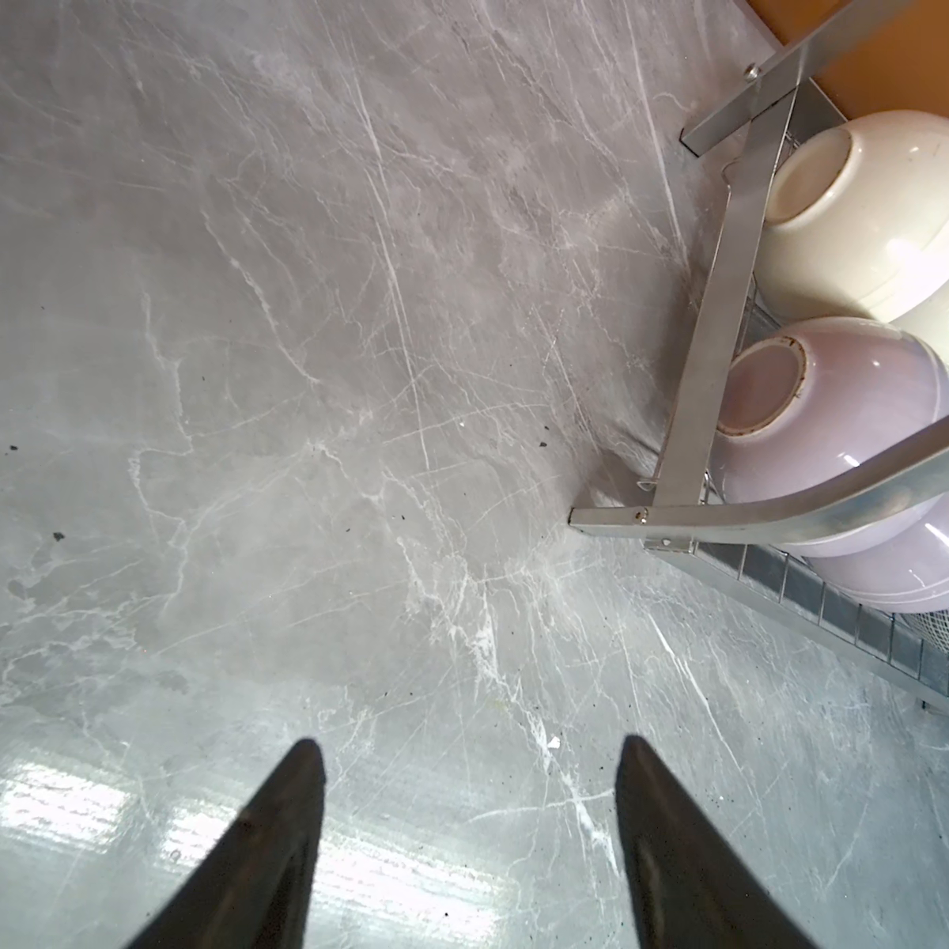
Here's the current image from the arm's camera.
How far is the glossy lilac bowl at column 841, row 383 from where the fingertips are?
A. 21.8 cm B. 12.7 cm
A
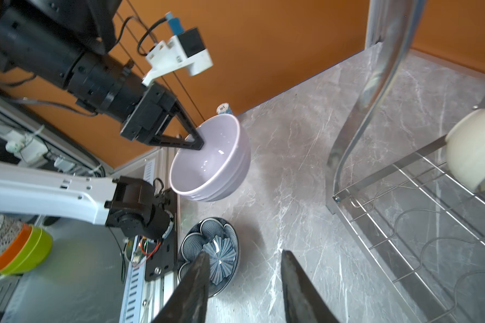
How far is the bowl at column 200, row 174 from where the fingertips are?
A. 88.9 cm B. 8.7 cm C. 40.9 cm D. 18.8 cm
D
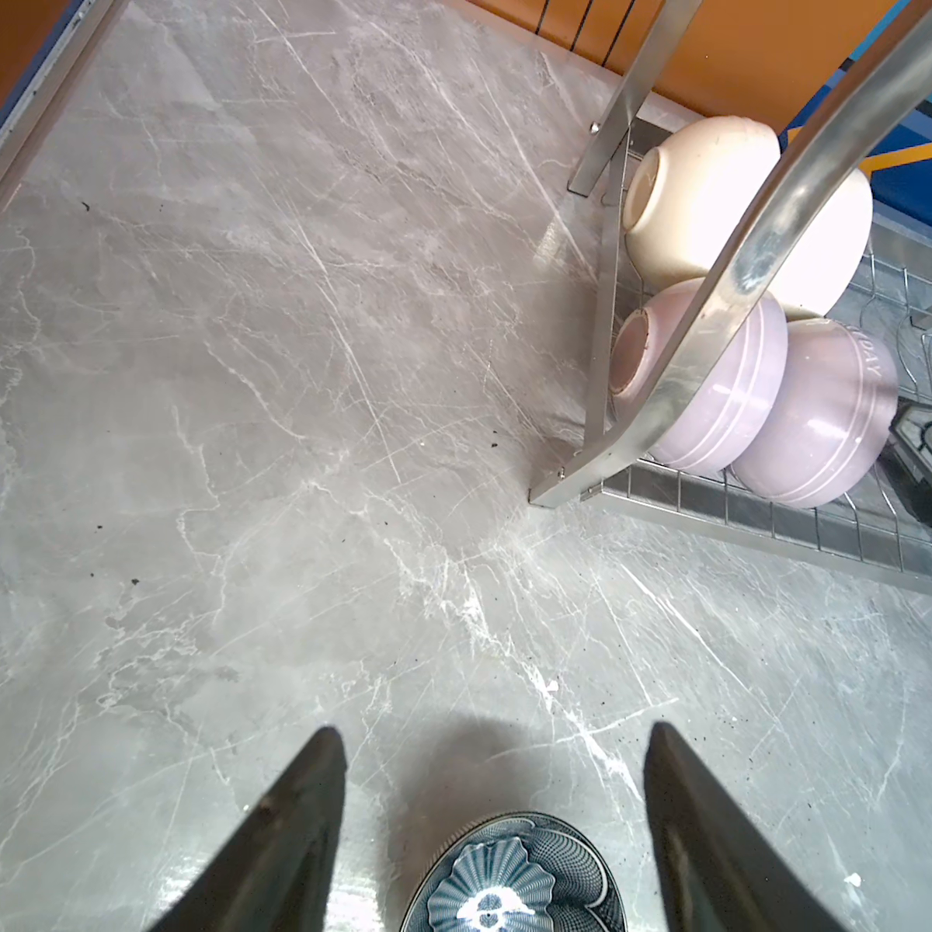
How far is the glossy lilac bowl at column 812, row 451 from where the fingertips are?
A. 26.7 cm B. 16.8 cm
A
